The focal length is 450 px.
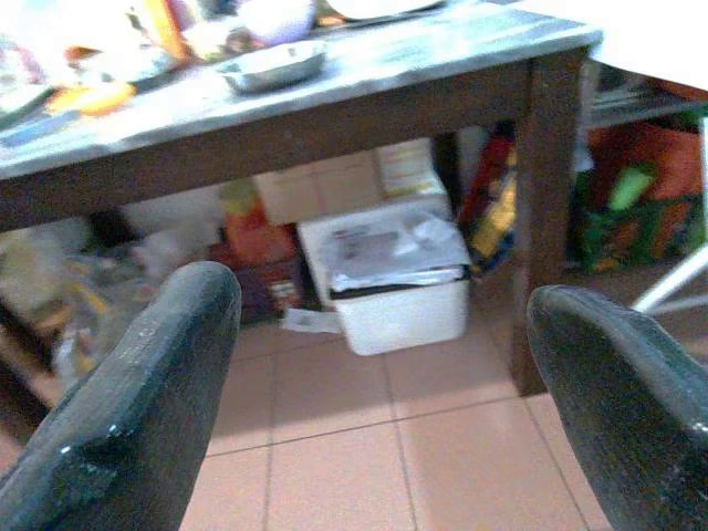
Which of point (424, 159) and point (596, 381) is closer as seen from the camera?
point (596, 381)

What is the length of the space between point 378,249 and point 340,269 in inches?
3.87

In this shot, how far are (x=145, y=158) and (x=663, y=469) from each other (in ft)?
2.013

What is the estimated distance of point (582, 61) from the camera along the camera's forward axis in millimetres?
540

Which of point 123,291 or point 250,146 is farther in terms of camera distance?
point 123,291

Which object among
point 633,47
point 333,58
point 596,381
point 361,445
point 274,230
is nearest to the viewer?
point 596,381

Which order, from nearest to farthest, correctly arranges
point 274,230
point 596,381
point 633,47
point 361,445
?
1. point 596,381
2. point 633,47
3. point 361,445
4. point 274,230

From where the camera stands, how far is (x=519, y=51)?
0.514 m

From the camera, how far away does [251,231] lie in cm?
114.9

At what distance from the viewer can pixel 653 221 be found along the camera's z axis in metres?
1.013

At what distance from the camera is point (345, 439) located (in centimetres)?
92.7

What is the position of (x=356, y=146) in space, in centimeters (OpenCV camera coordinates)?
(-0.2, -15.4, 58.5)

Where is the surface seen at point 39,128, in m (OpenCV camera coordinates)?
(-0.443, -0.189, 0.621)

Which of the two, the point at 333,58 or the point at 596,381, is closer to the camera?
the point at 596,381

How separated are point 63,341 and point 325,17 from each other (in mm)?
1008

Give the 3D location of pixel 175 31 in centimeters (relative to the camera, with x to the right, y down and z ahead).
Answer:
(-34.3, -43.8, 83.8)

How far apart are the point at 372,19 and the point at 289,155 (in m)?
0.427

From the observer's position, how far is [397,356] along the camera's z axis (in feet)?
3.508

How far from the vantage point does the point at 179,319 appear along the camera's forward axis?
0.239 feet

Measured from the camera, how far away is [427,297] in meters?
0.963

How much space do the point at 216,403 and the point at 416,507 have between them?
0.837 metres

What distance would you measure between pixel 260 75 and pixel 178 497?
1.797 ft

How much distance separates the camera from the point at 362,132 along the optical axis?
1.882 ft
